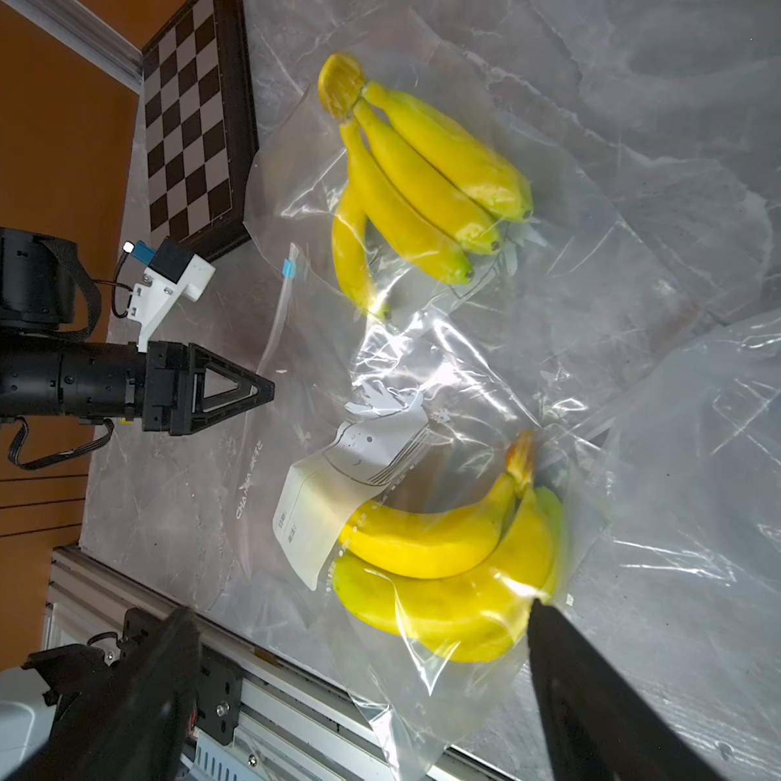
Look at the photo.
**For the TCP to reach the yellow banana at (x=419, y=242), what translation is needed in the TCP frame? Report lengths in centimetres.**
Right by 4.1 centimetres, up by 2.4 centimetres and forward by 30.0 centimetres

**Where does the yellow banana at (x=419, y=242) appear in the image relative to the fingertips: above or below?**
Above

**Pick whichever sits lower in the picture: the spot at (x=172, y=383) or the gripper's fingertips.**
The gripper's fingertips

